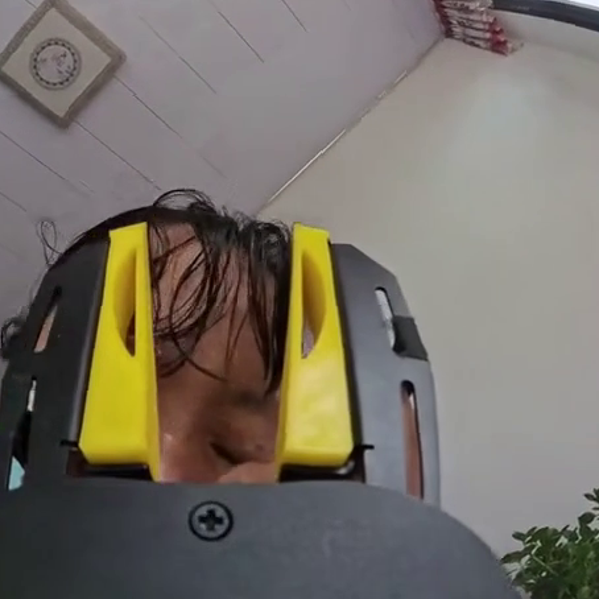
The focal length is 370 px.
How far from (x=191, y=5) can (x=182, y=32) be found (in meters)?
0.157

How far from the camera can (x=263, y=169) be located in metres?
2.394

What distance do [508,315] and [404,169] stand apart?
3.356 feet

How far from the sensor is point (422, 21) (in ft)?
6.962

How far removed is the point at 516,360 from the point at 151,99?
7.158 feet

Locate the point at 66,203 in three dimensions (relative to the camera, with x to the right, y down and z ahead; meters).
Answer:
(-1.419, -0.568, 1.916)

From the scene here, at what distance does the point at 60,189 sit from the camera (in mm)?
1833

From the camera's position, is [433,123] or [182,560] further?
[433,123]

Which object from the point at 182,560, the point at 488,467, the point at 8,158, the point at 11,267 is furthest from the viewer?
the point at 11,267

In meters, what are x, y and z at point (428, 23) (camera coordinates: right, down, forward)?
(1.043, -1.850, 2.143)

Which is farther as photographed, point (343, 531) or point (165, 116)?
point (165, 116)

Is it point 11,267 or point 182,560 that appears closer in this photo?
point 182,560

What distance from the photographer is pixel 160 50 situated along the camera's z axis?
160.0 cm

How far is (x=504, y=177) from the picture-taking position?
166.8cm

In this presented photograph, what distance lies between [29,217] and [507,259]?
8.551 ft

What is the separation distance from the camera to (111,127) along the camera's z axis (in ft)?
5.762

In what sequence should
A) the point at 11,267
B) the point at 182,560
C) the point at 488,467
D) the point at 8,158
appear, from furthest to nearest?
1. the point at 11,267
2. the point at 8,158
3. the point at 488,467
4. the point at 182,560

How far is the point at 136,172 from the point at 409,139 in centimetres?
168.8

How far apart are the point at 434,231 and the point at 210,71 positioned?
4.898 feet

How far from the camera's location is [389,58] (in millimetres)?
2216

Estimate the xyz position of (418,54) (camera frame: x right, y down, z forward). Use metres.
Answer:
(0.963, -1.671, 2.287)

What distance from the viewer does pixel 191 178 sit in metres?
2.218

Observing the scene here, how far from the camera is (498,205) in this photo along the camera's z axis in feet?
5.383
